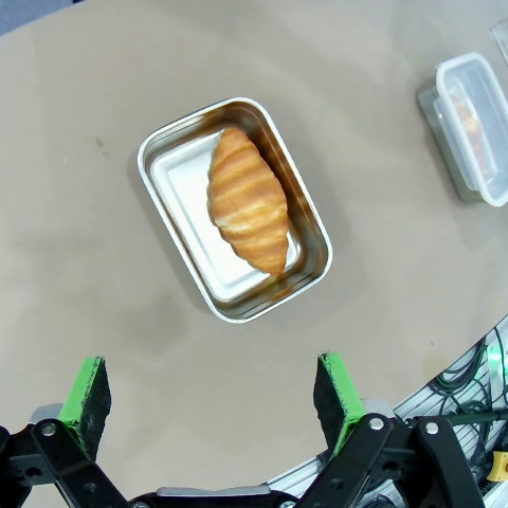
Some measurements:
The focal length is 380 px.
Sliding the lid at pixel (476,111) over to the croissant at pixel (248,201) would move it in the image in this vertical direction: down.
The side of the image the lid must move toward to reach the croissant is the left.
